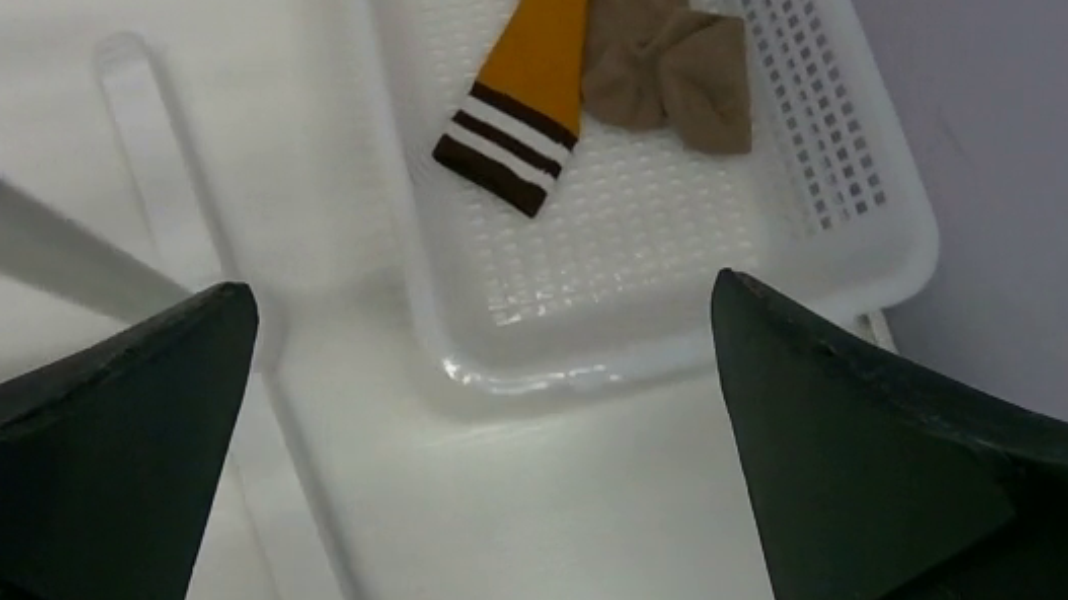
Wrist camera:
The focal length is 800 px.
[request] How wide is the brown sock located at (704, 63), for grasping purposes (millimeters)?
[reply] 53 mm
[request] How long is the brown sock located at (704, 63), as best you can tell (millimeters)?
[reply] 85 mm
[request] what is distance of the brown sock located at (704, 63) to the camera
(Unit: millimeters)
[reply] 482 mm
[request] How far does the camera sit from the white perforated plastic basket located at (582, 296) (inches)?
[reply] 18.3 in
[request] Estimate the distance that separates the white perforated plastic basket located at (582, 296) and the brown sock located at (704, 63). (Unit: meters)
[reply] 0.158 m
